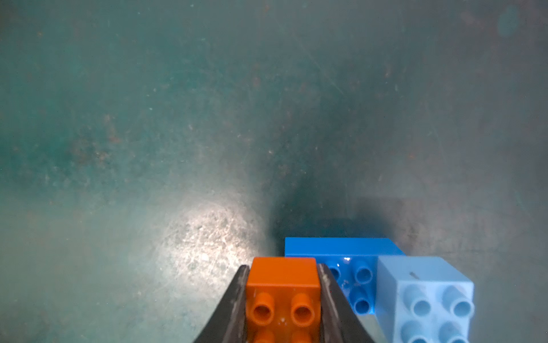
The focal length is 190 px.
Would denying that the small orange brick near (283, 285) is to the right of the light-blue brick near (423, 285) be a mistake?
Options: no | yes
no
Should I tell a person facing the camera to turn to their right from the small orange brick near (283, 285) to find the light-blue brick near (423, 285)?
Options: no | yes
no
